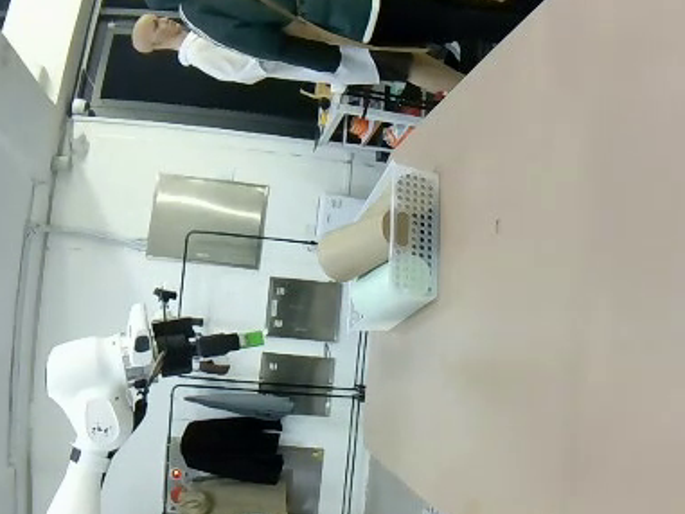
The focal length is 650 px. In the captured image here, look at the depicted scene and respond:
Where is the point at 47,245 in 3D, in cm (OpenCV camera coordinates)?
(-197.4, -12.1, 408.7)

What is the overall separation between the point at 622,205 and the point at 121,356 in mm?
736

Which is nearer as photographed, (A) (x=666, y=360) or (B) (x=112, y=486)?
(A) (x=666, y=360)

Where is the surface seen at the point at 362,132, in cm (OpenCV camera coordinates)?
(10.6, -69.0, 355.1)

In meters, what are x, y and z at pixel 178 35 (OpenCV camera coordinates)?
(-0.653, -0.904, 2.481)

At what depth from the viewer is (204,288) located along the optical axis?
422.0 centimetres

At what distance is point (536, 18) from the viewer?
669 mm

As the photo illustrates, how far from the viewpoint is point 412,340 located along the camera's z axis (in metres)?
0.988

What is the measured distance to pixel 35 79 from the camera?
3.435 m

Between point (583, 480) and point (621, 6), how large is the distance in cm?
40.0

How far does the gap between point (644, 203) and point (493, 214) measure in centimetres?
29.2

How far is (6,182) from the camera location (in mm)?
3384

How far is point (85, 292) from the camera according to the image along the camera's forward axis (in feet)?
13.431

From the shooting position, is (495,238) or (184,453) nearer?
(495,238)

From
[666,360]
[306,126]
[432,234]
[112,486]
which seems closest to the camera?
[666,360]

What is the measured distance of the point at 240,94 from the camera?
4.402 m

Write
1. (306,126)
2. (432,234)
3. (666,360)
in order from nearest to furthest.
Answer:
1. (666,360)
2. (432,234)
3. (306,126)

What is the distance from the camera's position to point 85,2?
397.7 cm

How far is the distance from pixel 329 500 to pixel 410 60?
290.8 centimetres

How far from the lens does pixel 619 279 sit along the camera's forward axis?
47.2cm

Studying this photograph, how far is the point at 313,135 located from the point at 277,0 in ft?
8.009

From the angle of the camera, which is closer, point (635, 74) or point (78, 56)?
point (635, 74)

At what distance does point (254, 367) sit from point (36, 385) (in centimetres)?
147.9
